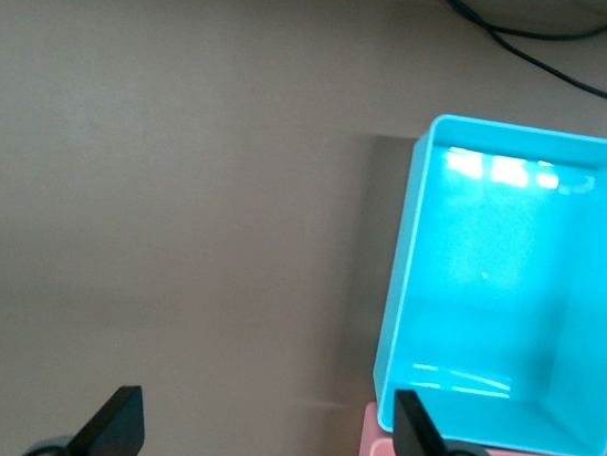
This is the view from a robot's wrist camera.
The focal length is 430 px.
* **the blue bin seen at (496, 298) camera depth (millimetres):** 525
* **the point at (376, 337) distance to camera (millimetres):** 528
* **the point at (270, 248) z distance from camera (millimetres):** 519
